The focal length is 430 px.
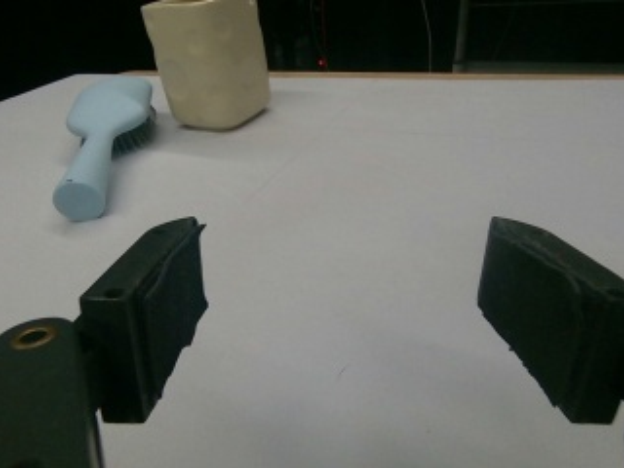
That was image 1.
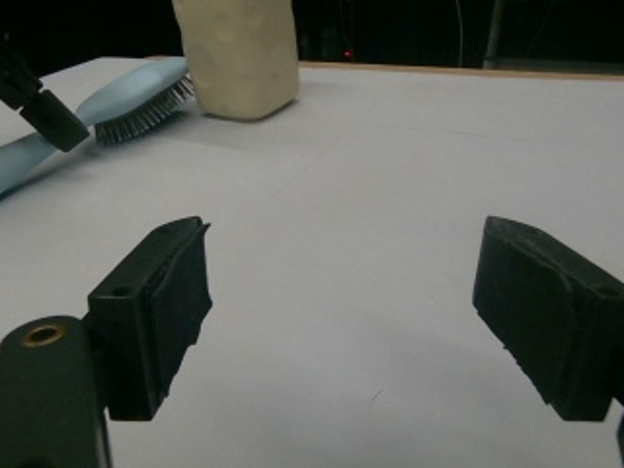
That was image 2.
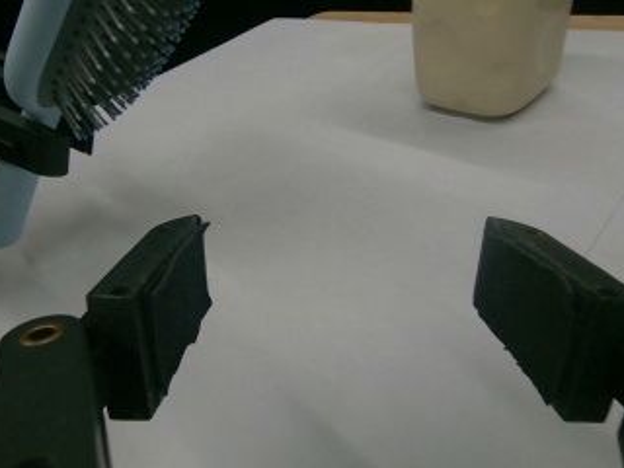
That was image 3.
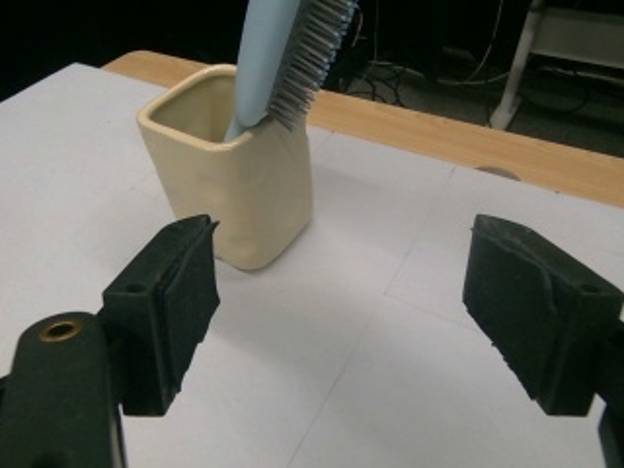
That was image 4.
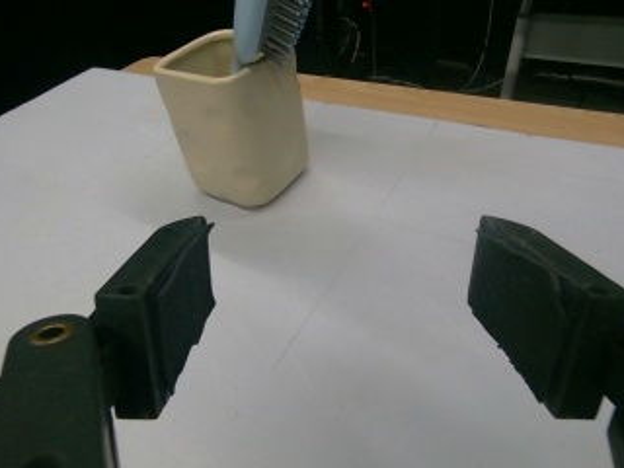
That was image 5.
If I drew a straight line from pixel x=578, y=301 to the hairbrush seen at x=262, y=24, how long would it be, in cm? 22.5 cm
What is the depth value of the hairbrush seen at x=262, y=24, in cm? 23.8 cm
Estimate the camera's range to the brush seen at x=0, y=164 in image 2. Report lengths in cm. 28.7 cm
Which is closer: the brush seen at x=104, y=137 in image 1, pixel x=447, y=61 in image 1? the brush seen at x=104, y=137 in image 1
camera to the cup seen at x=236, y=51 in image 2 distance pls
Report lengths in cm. 33.5 cm
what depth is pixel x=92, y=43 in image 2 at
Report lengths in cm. 122.8 cm
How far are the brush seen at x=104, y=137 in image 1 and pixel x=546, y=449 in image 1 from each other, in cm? 33.8 cm
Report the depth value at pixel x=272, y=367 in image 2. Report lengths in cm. 15.9 cm
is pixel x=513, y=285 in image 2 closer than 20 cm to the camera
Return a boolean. true
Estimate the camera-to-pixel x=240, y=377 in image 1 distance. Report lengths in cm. 16.4 cm
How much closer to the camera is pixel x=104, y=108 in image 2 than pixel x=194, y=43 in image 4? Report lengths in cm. 117.1 cm
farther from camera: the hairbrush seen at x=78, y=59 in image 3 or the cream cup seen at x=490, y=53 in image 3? the cream cup
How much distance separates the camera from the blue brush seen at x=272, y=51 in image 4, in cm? 17.9 cm
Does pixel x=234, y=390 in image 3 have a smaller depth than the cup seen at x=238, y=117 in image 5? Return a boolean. true
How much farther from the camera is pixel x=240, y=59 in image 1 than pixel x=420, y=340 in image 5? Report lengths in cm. 13.4 cm
